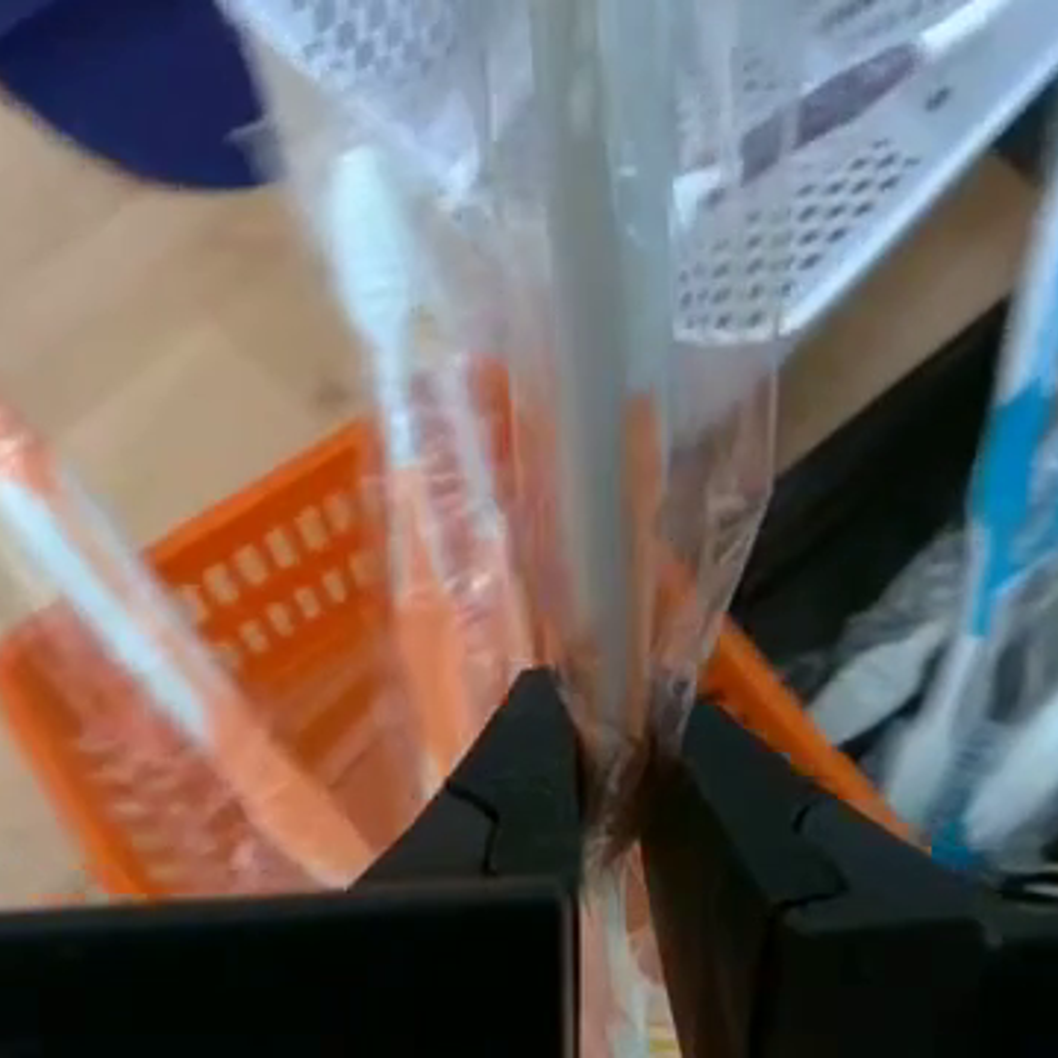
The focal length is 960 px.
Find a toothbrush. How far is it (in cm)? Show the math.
Location: (60, 530)
Opposite edges: (106, 650), (167, 599)
Span in pixels = √((167 − 106)² + (650 − 599)²) = 80 px
True span ≈ 1.3 cm
Distance from the camera = focal length × true span / span in pixels = 960 × 1.3 / 80 = 15.6 cm
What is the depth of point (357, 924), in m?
0.04
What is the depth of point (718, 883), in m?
0.07
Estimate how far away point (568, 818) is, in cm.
7.0
